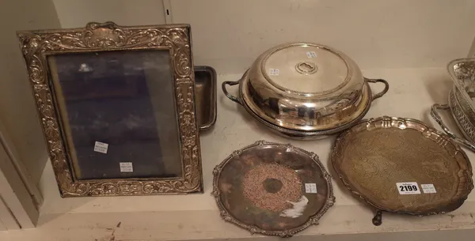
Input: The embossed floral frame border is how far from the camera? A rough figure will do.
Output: Around 102 cm
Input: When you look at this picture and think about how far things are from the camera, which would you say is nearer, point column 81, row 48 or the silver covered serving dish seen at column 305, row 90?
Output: Point column 81, row 48
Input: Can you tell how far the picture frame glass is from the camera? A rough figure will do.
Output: Around 109 cm
